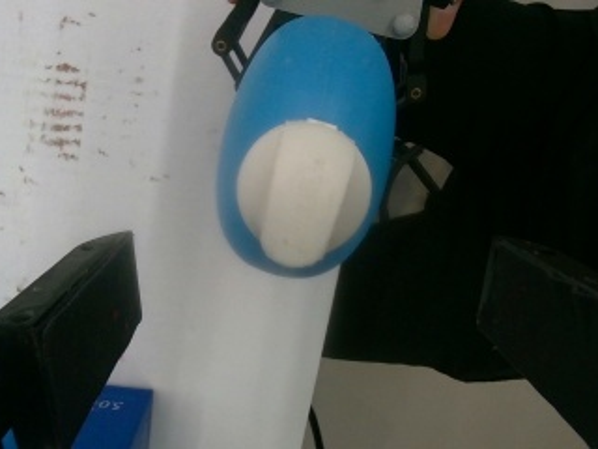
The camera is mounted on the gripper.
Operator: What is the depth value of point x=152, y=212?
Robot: 35.1 cm.
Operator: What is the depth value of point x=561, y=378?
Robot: 7.6 cm.
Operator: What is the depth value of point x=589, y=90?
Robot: 42.5 cm.
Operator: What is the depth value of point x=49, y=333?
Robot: 5.9 cm.
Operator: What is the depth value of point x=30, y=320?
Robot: 5.8 cm.
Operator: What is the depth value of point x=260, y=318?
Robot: 38.7 cm.
